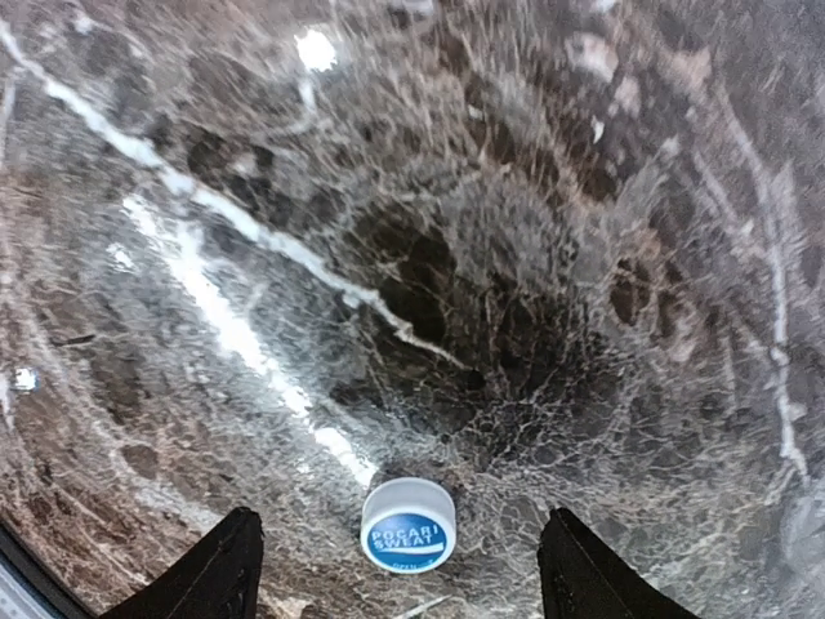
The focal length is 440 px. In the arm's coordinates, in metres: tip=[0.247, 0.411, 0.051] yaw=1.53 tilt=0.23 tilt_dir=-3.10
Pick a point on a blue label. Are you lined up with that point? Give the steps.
Blue label: at (407, 542)
Going straight down, the gripper lands at: (404, 452)
Error right in the picture ≈ 0.001 m
Error up in the picture ≈ -0.024 m
Picture right, in the arm's axes = (cos(yaw), sin(yaw)) = (cos(1.53), sin(1.53)) = (0.041, 0.999)
Picture up, in the arm's axes = (-sin(yaw), cos(yaw)) = (-0.999, 0.041)
Move = error right × picture right + error up × picture up = 0.001 × (0.041, 0.999) + (-0.024) × (-0.999, 0.041) = (0.024, 0.000) m
New position = tip + move = (0.247, 0.411) + (0.024, 0.000) = (0.271, 0.411) m
Distance to move = √(0.024² + 0.000²) = 0.024 m
Lined up (within 0.02 m)? 0.024 ≥ 0.02, so no
